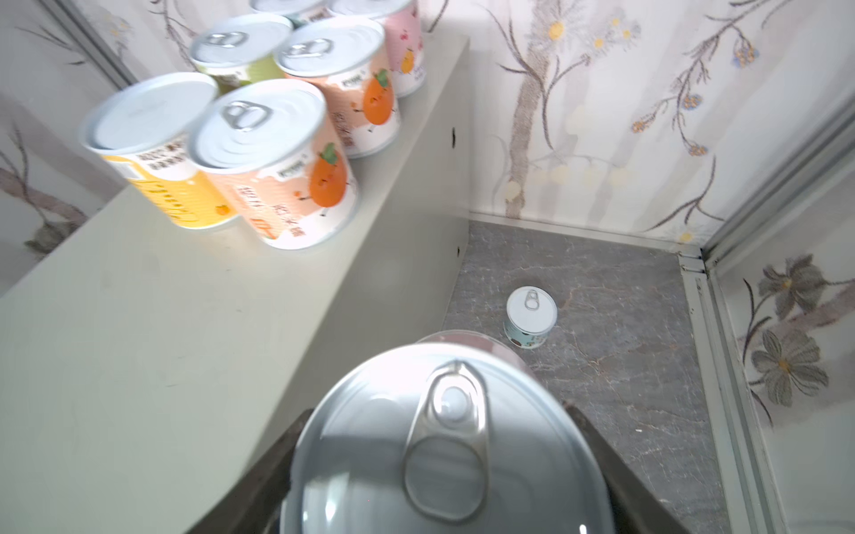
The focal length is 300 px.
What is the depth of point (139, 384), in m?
0.154
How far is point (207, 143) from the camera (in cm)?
16.0
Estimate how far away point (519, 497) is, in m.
0.070
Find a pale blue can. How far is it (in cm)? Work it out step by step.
Pixel: (531, 316)
Edges: (506, 315), (556, 321)
Apparent size = √((556 − 506)² + (321 − 315)²) = 50 px
Real size ≈ 7.4 cm
Distance from the camera = focal length × real size / apparent size = 300 × 7.4 / 50 = 44.4 cm
